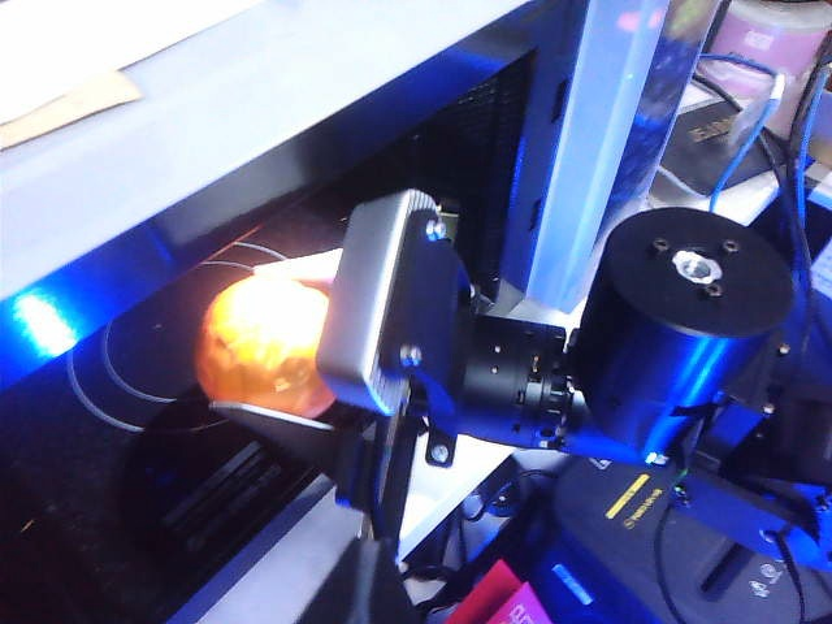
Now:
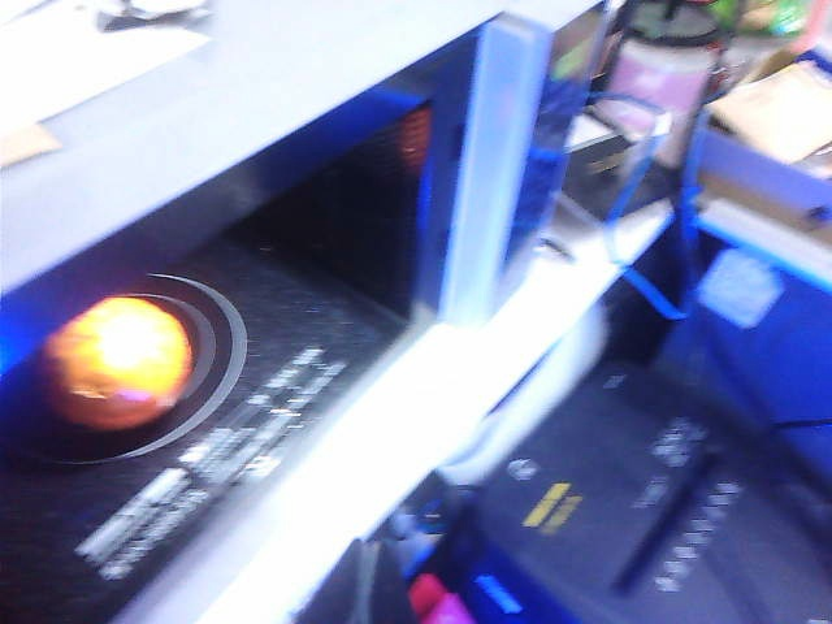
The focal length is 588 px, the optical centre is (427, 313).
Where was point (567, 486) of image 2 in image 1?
[647, 479]
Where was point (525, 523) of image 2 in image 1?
[602, 514]
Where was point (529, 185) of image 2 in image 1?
[632, 152]
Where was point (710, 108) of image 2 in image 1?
[826, 71]
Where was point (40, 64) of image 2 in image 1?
[122, 11]
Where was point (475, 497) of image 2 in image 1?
[548, 483]
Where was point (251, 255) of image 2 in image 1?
[328, 226]
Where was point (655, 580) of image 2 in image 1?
[750, 584]
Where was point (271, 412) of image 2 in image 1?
hidden
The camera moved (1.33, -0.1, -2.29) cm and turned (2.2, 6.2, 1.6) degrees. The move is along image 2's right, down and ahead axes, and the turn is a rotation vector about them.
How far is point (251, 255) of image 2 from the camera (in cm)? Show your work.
Match in image 1: (328, 226)
Lens distortion: small
With the camera's turn undone = (328, 226) rotated by (-2.2, -6.2, -1.6) degrees = (260, 251)
Shift in x = 260 - 251 = 9 px, too small to triangulate
Depth by eye ~ 47.9 cm
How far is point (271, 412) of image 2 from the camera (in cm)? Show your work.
Match in image 1: hidden, so can't triangulate
Depth by eye ~ 39.2 cm
